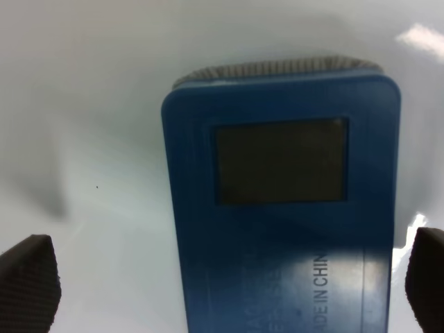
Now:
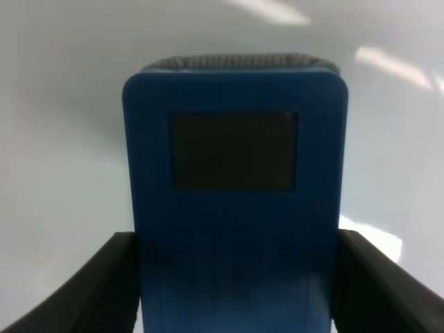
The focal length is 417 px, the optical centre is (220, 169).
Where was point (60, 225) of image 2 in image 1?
[22, 234]
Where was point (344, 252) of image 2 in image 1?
on the gripper
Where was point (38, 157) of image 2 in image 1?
out of view
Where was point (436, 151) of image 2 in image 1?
out of view
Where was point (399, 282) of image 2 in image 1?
on the gripper
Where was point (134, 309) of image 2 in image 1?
on the gripper
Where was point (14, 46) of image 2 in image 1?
out of view
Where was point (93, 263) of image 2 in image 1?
on the gripper
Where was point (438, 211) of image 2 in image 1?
out of view
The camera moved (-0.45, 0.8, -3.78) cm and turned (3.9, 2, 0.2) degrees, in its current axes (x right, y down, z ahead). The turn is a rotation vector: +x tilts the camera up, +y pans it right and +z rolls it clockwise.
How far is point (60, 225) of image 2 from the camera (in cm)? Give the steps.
Match in image 1: (22, 234)
Lens distortion: small
With the camera's turn undone = (22, 234) rotated by (-3.9, -2, -0.2) degrees = (1, 266)
Parallax in x = 1 - 60 = -59 px
Pixels from centre = 1 - 220 = -219 px
Depth = (focal length * move right - pixels from centre * move ahead) / parallax = (417 * (-0.45) - (-219) * (-3.78)) / (-59) = (-187.65 - 827.82) / (-59) = -1015.47 / (-59) = 17.2 cm
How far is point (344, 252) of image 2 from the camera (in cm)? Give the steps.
Match in image 1: it moves with the camera, so can't triangulate
Estimated depth ~ 10.9 cm
